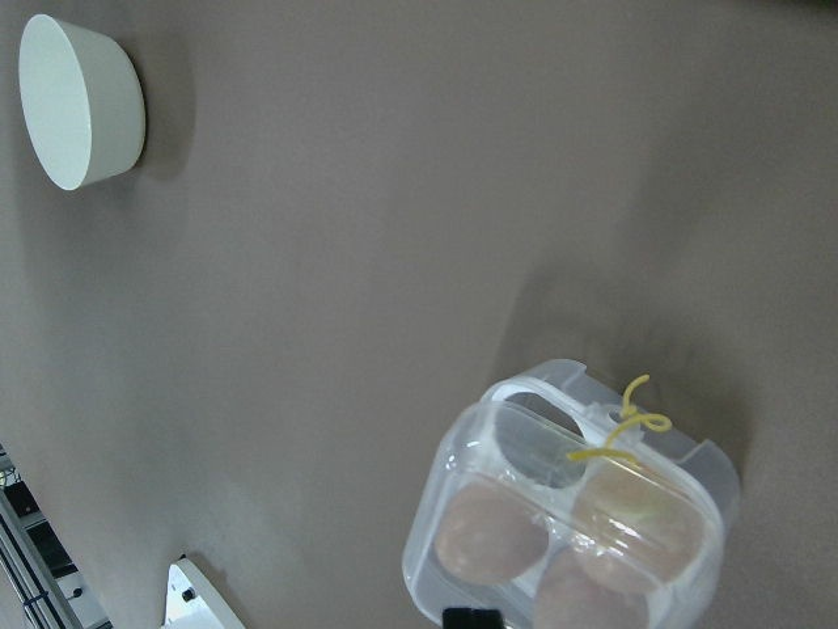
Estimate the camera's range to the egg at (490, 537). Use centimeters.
The egg at (490, 537) appears at a camera distance of 24.5cm.
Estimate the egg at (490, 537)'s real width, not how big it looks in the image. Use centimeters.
The estimated width of the egg at (490, 537) is 4.2cm.
